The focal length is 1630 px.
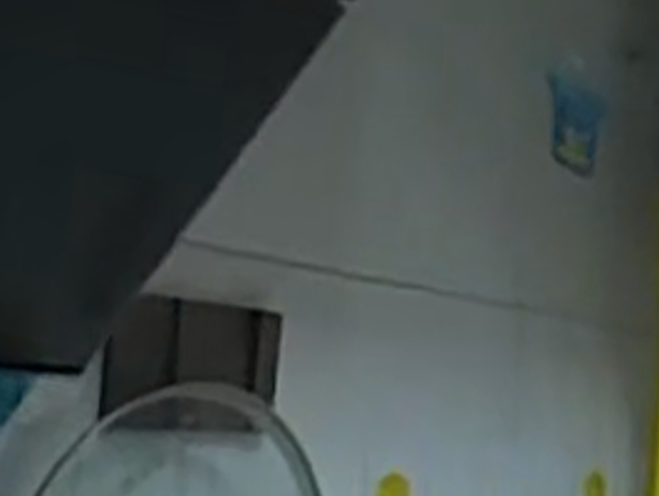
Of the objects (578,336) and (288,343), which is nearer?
(288,343)

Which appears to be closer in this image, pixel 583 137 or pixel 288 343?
pixel 288 343

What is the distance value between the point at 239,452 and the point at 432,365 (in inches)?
11.55

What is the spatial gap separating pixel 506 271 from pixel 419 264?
0.25m

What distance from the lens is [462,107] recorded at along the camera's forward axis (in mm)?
1367

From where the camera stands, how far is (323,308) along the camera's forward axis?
123.1 cm

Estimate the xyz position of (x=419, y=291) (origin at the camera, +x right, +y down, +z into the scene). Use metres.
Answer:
(0.075, 0.036, 1.353)

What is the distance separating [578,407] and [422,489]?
0.27m

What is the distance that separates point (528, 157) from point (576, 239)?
7.13 inches

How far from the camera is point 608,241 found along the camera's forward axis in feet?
5.65

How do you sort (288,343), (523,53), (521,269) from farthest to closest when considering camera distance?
1. (521,269)
2. (523,53)
3. (288,343)

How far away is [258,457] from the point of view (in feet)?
3.72

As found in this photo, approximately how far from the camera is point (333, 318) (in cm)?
124.6

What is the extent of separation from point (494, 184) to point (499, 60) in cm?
12.9

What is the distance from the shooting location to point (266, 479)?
1.16 m

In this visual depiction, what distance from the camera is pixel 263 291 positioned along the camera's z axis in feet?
3.84

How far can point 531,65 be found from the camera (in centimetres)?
145.8

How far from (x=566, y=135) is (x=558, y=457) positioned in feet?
1.02

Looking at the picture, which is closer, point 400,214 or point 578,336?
point 400,214

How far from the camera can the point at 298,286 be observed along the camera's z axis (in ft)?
3.94

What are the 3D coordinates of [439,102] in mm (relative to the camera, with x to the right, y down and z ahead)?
(89, -116, 1304)

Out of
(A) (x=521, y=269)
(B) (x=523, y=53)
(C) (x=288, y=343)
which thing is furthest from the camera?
(A) (x=521, y=269)

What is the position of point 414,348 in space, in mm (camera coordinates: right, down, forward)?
(71, 83, 1350)
